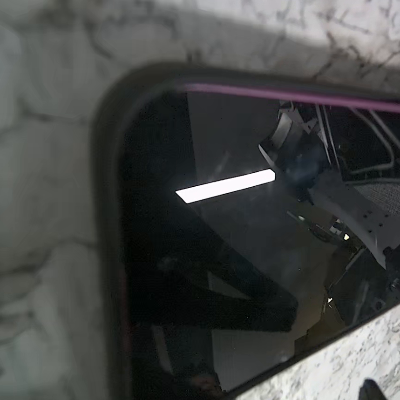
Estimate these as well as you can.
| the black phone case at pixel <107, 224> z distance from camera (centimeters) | 6.3 |
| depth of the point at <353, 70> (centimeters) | 7.8 |
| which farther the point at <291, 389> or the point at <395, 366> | point at <395, 366> |
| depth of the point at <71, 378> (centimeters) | 7.0 |
